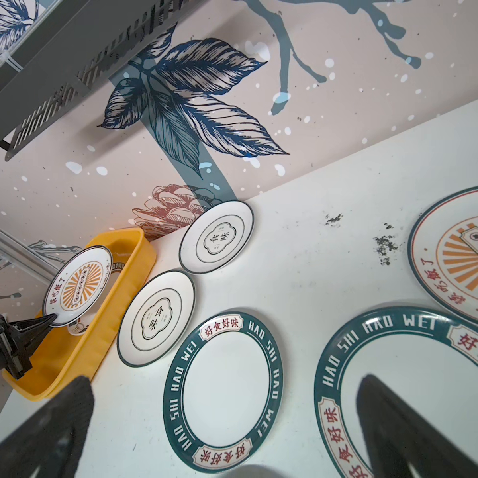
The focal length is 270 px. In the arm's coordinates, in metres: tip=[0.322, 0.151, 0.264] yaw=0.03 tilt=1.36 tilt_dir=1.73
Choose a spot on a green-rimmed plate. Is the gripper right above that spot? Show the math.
Green-rimmed plate: pixel (424, 392)
Where the gripper would land: below the picture
Gap right in the picture ~ 0.075 m
Gap up in the picture ~ 0.058 m
Picture right, in the arm's axes = (cos(yaw), sin(yaw)) = (cos(0.03), sin(0.03)) = (1.000, 0.030)
Picture up, in the arm's axes = (-sin(yaw), cos(yaw)) = (-0.030, 1.000)
Move = gap right * picture right + gap up * picture up = 0.075 * (1.000, 0.030) + 0.058 * (-0.030, 1.000) = (0.073, 0.060) m
Goal = tip + move = (0.322, 0.151) + (0.073, 0.060) = (0.395, 0.211) m
Length of the move = sqrt(0.073**2 + 0.060**2) = 0.094 m
Lined up (within 0.02 m)? 0.094 >= 0.02, so no
